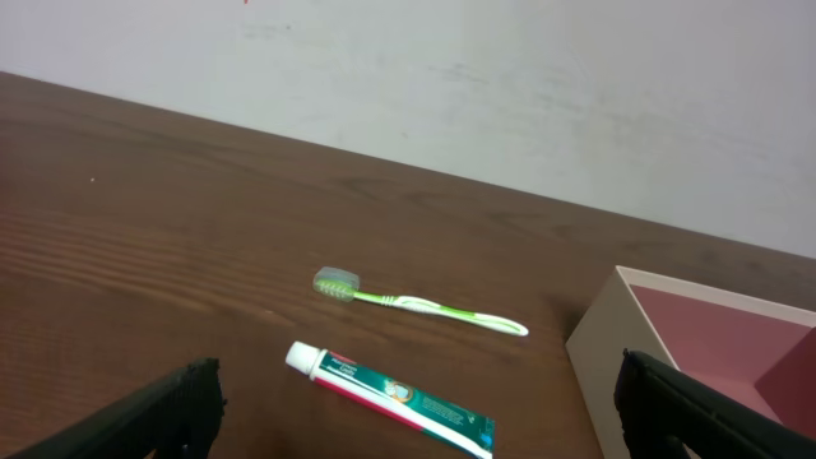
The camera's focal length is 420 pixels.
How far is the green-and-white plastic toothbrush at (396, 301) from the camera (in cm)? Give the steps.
True size ≈ 17.8 cm
Edge pixels: (314, 277), (511, 335)
Size in the image = √((511 − 314)² + (335 − 277)²) = 205 px
Depth = focal length × true size ÷ size in the image = 420 × 17.8 ÷ 205 = 36.5 cm
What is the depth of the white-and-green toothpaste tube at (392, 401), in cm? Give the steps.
True size ≈ 2.2 cm
Edge pixels: (386, 414), (401, 382)
Size in the image = √((401 − 386)² + (414 − 382)²) = 35 px
Depth = focal length × true size ÷ size in the image = 420 × 2.2 ÷ 35 = 26.4 cm
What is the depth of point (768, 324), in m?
0.34
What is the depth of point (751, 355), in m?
0.36
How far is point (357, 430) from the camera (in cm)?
25.6
